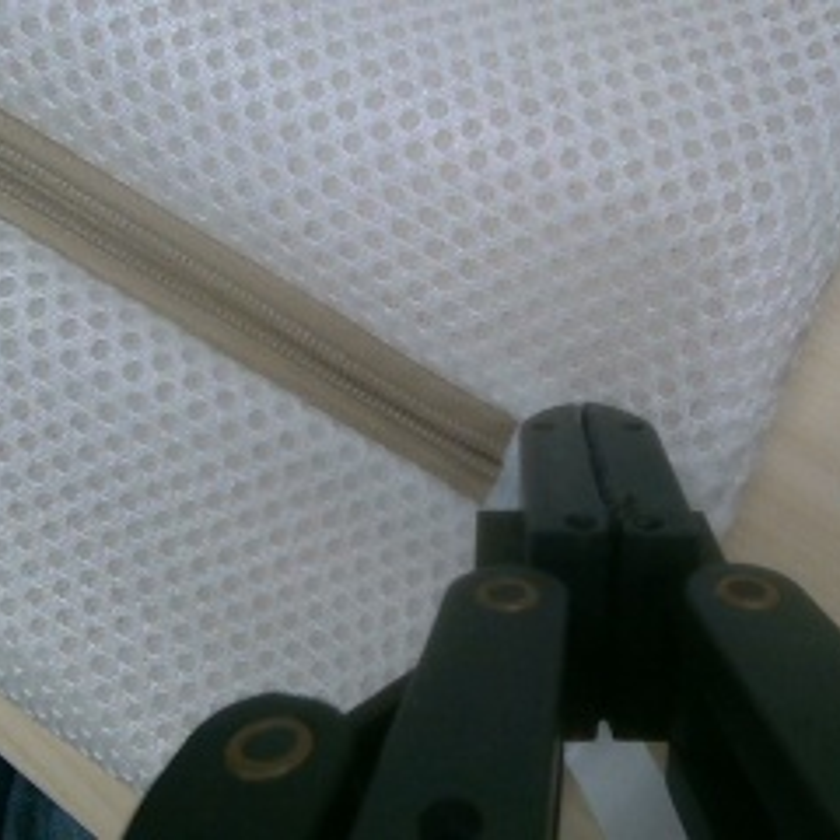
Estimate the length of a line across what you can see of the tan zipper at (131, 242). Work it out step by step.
Real size ≈ 1.5 cm
Edges: (109, 279), (155, 204)
Apparent size = √((155 − 109)² + (279 − 204)²) = 88 px
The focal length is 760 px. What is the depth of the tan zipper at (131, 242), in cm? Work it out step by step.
Distance = focal length × real size ÷ apparent size = 760 × 1.5 ÷ 88 = 13.0 cm
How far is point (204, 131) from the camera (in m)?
0.127
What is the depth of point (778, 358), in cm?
11.6
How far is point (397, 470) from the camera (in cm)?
11.2
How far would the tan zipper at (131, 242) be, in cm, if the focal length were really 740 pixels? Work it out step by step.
Distance = focal length × real size ÷ apparent size = 740 × 1.5 ÷ 88 = 12.6 cm
